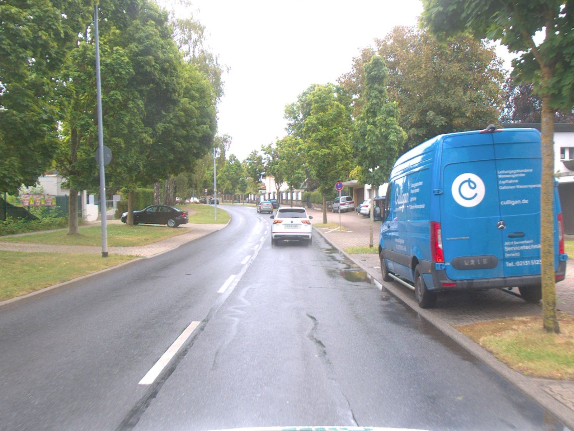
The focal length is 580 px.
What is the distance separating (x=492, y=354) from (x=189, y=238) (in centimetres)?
2402

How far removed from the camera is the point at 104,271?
14.6 meters

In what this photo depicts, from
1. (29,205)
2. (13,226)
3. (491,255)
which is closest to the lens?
(491,255)

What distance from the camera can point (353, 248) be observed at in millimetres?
22234

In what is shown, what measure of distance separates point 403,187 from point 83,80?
16335mm

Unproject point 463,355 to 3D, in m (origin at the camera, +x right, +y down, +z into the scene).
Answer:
(2.46, 1.86, 8.04)

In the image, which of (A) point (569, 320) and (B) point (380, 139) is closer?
(A) point (569, 320)

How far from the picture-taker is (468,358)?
8.01 metres

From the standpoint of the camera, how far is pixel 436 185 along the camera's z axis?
8.34m

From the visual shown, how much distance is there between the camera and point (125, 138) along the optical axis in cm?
2503

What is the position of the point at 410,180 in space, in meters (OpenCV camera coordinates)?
(2.18, -0.60, 10.17)

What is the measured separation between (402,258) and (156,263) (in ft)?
29.5

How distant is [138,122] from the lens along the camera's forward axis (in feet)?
80.9

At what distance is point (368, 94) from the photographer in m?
22.0

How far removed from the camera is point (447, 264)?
27.1 ft

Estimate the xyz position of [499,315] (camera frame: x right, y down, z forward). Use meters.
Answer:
(3.09, 1.38, 8.38)

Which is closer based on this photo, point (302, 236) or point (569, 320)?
point (569, 320)

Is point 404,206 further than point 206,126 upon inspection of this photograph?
No

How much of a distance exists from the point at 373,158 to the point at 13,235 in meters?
17.5

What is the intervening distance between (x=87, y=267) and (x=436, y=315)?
975 centimetres

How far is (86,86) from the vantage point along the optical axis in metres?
23.0

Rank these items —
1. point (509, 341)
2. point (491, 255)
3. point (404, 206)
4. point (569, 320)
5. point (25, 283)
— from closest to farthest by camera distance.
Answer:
point (509, 341) < point (569, 320) < point (491, 255) < point (404, 206) < point (25, 283)

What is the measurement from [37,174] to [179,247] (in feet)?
27.5
